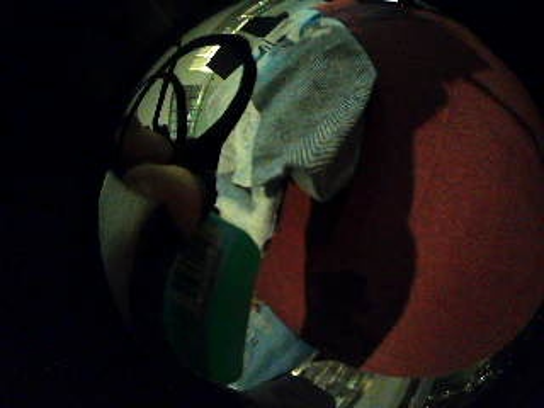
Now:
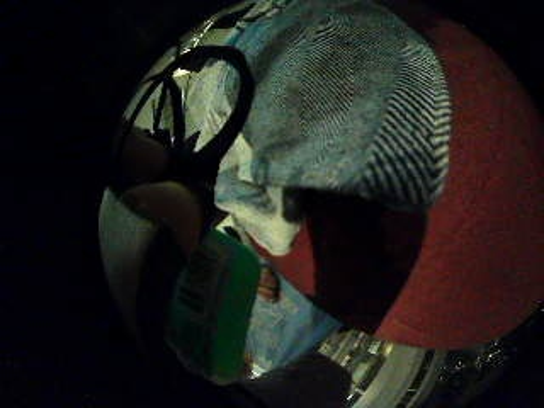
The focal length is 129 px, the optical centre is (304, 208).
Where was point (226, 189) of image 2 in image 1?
[223, 185]
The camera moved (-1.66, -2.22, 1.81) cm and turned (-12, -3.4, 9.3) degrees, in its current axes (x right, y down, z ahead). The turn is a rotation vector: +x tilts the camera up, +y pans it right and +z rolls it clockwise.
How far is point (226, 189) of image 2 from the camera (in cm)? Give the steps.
Same point in image 1: (223, 185)
Lens distortion: too large to triangulate
Estimated depth ≈ 12.5 cm
